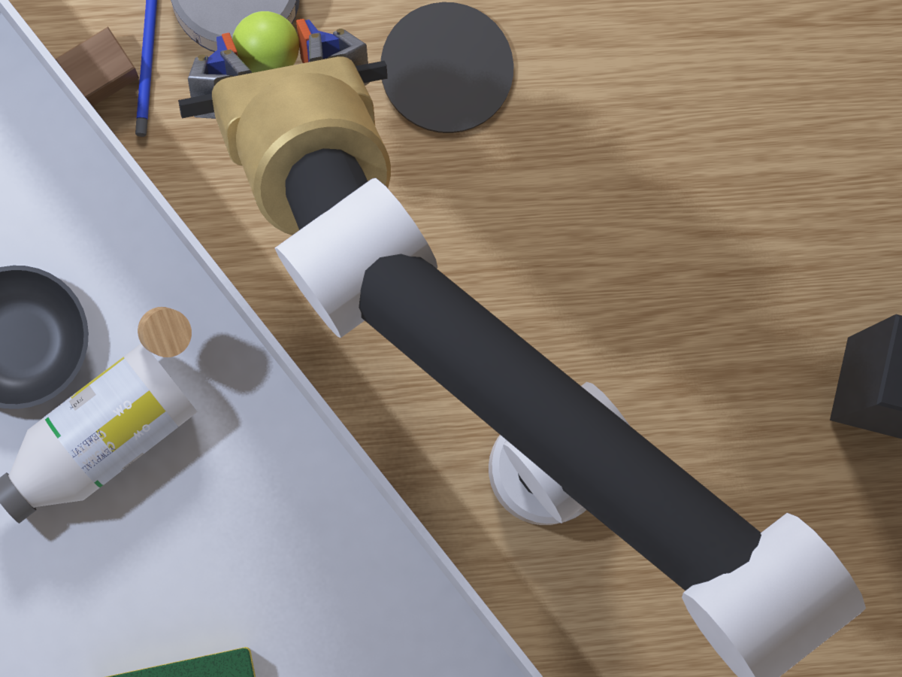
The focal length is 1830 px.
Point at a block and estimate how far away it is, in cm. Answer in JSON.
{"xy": [98, 66], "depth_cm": 117.9}
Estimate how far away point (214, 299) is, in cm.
118.7
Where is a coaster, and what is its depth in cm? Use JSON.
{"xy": [447, 67], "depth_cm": 121.7}
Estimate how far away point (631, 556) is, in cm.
118.5
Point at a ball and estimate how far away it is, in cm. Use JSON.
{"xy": [266, 41], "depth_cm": 105.6}
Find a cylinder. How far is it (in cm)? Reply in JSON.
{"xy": [164, 332], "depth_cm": 111.0}
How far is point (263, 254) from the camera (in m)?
1.196
